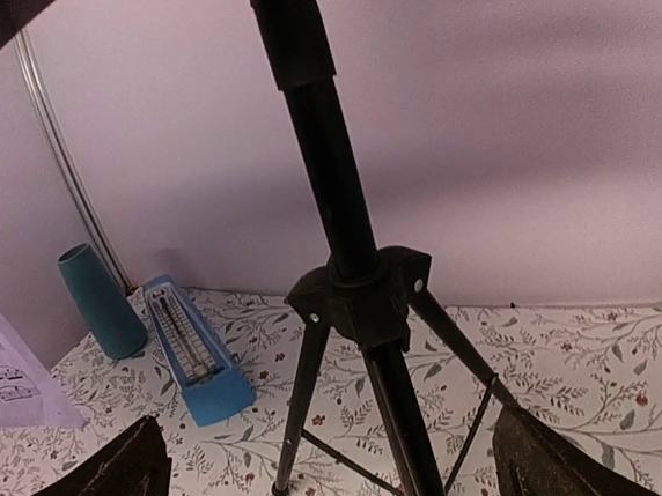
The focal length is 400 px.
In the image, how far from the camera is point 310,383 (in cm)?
22.6

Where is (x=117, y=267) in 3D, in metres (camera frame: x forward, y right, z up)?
(0.904, -0.542, -0.052)

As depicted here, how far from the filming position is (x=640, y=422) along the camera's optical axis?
310 millimetres

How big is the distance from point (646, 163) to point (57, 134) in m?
1.10

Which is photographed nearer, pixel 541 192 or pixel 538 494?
pixel 538 494

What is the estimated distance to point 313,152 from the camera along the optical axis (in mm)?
138

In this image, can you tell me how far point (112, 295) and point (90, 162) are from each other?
1.099 feet

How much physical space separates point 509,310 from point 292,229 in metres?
0.36

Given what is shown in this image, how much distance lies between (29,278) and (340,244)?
2.840 ft

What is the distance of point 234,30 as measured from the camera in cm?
48.9

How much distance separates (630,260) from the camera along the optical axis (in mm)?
440

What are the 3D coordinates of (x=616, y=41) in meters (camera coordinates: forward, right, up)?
(0.319, 0.321, 0.229)

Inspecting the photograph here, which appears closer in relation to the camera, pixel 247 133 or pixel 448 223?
pixel 448 223

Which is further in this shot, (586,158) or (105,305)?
(105,305)

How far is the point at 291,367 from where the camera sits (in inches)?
21.72

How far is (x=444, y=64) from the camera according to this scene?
416 millimetres

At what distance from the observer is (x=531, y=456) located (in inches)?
3.06

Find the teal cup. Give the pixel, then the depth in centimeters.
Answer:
[100,298], 60.3 centimeters
